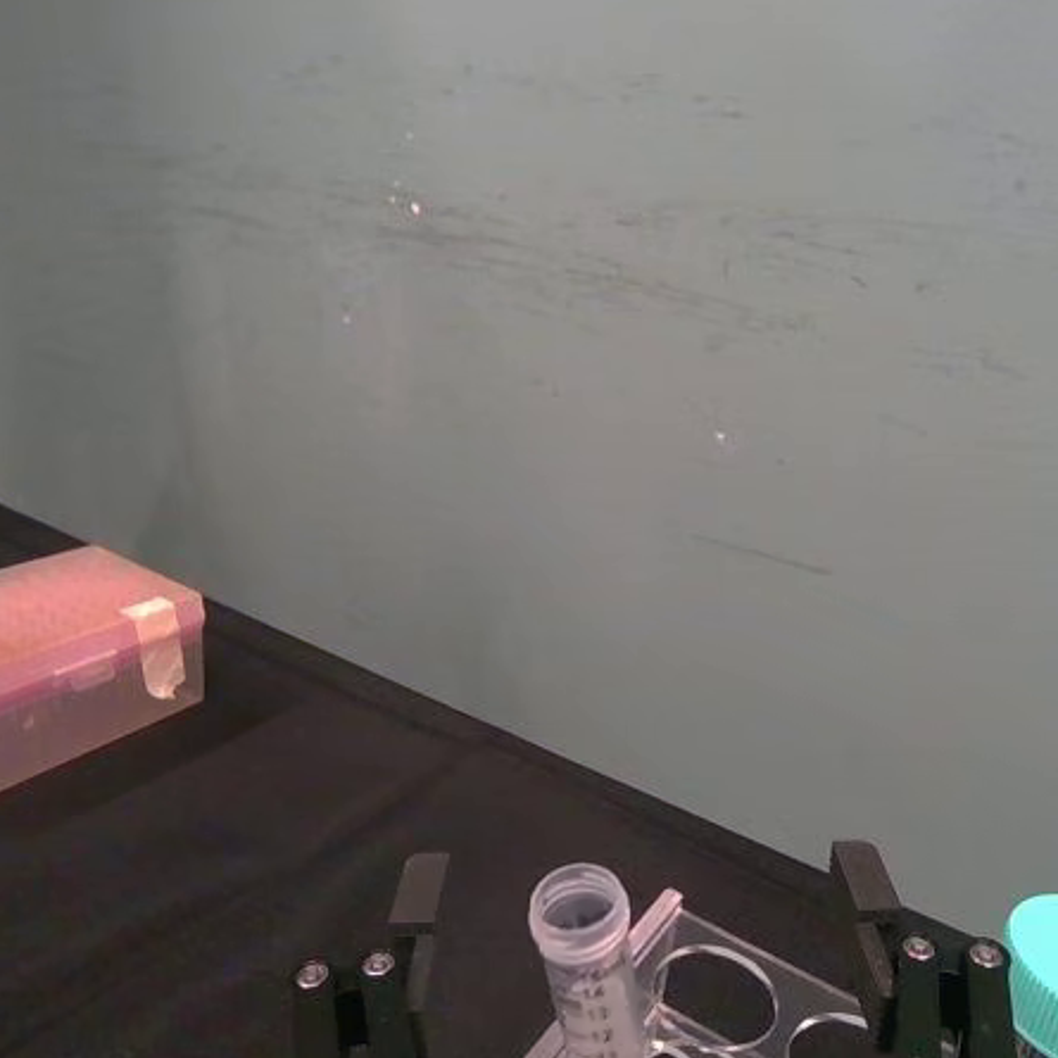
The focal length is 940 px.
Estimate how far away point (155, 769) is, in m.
0.380
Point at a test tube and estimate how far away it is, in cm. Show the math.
Pixel: (581, 904)
Endpoints: (548, 976), (630, 962)
Size in pixels = sqrt((630 - 548)^2 + (976 - 962)^2) = 83 px
Actual size: about 1.6 cm
Distance from the camera = focal length * actual size / size in pixels = 940 * 1.6 / 83 = 18.1 cm
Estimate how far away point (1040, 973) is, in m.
0.169
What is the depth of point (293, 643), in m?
0.483
